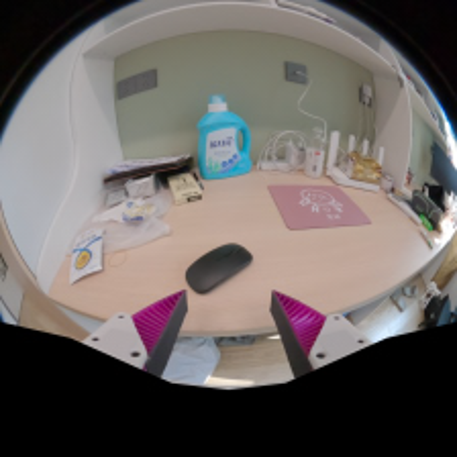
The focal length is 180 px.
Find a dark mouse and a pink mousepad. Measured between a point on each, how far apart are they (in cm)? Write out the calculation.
Dark mouse: pixel (219, 264), depth ≈ 26.5 cm
Pink mousepad: pixel (300, 207), depth ≈ 42.1 cm
Difference in the image plane ≈ 22.2 cm
Depth difference = 42.1 − 26.5 = 15.6 cm
Distance = √(difference in the image plane² + depth difference²) = √(22.2² + 15.6²) = 27.1 cm
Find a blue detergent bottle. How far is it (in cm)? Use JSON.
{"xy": [219, 156], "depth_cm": 51.8}
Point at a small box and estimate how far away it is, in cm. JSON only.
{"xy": [184, 188], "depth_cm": 45.5}
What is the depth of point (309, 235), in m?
0.339
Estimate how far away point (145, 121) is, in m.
0.534
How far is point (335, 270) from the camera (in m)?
0.263
